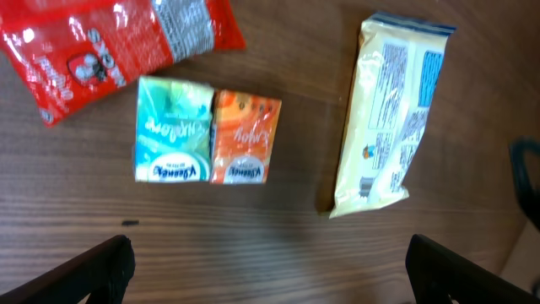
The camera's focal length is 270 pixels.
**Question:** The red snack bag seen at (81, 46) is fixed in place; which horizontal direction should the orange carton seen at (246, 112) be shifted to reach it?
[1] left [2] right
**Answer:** [1]

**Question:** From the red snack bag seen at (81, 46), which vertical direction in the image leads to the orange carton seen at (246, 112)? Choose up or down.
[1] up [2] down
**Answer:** [2]

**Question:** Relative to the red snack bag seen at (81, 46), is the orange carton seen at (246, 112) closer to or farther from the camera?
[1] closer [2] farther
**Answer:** [2]

